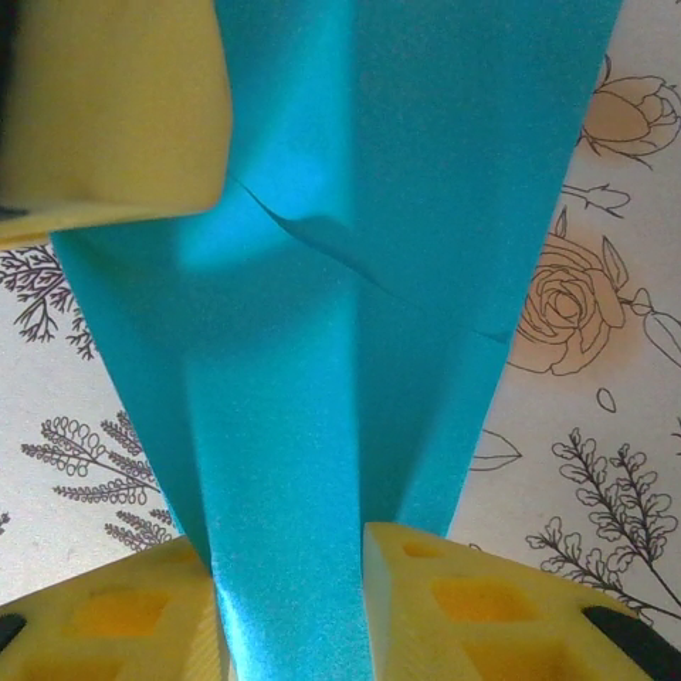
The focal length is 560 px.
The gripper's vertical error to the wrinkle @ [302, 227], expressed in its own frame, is 1.9 inches up.
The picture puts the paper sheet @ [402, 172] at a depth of 3.9 inches.
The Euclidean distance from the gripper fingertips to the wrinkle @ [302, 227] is 2.2 inches.
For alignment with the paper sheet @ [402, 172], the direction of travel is right.
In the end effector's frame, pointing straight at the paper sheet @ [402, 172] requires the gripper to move up.
